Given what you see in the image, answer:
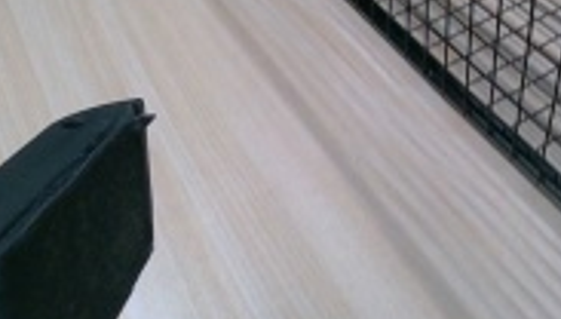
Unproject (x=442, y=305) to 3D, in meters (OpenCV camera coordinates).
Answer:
(0.048, 0.043, 0.199)

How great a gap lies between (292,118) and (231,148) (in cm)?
2.6

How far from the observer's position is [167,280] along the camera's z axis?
223mm

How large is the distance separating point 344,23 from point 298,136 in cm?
6.7

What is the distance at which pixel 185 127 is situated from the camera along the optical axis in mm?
265

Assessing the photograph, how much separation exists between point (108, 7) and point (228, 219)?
14.7 cm

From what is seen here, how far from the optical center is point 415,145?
238 millimetres

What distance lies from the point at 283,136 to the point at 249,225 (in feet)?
0.13

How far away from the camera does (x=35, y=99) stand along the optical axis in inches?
11.50

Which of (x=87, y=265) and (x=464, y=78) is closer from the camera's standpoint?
(x=87, y=265)

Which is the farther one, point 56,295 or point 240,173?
point 240,173

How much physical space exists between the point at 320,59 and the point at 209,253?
0.314 feet

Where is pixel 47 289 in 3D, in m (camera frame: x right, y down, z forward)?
(-0.023, 0.013, 0.073)

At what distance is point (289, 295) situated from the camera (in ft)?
0.69

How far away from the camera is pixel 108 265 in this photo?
0.09 m

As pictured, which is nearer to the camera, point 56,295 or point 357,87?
point 56,295

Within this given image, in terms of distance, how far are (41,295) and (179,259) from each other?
6.19 inches

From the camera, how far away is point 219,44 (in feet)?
0.97

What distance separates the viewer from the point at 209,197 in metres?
0.24

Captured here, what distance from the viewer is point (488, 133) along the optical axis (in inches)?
9.16

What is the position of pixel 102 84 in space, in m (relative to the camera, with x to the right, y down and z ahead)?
(-0.074, -0.033, 0.291)
